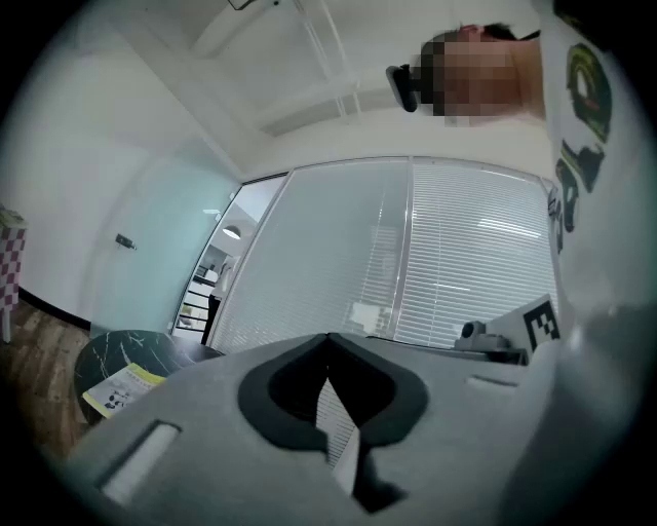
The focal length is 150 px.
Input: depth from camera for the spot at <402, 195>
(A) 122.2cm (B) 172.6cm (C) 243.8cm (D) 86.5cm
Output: D
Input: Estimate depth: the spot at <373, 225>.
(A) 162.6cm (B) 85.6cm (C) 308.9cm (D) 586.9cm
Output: B
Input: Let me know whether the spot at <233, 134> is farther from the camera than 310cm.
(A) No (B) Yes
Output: A
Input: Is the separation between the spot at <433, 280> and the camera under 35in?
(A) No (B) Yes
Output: B
